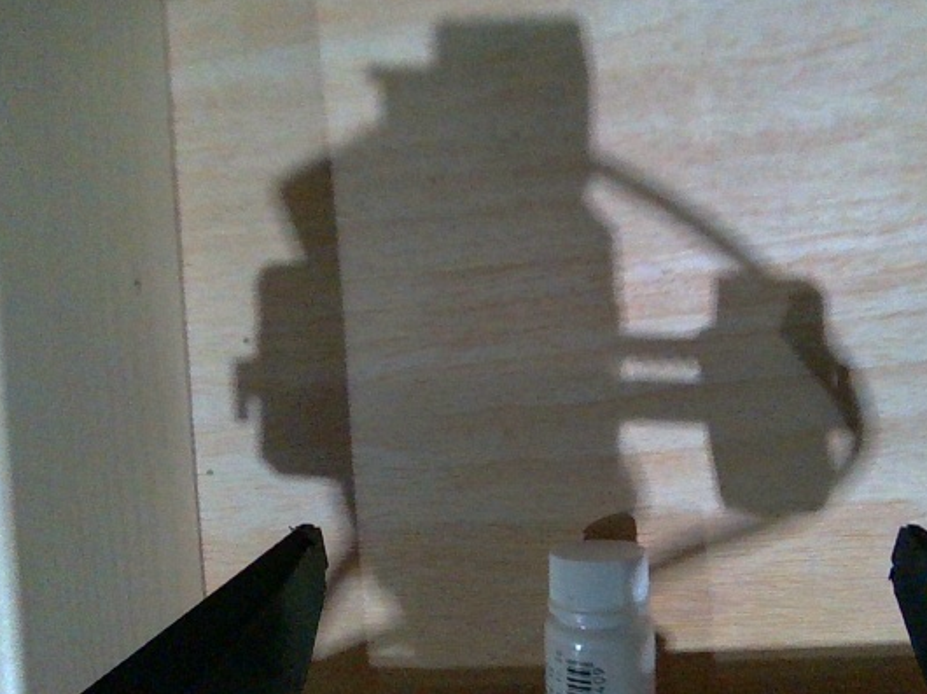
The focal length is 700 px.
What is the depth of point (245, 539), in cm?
21.6
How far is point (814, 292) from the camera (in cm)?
18.9
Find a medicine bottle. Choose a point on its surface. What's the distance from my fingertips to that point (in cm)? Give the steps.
Where the fingertips would meet: pixel (602, 552), depth ≈ 10.0 cm
Medicine bottle: pixel (600, 642), depth ≈ 17.5 cm
Forward = object depth − fingertip depth = 17.5 − 10.0 = 7.5 cm
Right of the fingertips ≈ 0.5 cm
Down from the fingertips ≈ 3.9 cm
Total distance = √(forward² + right² + down²) = √(7.5² + 0.5² + 3.9²) = 8.5 cm
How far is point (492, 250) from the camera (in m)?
0.201
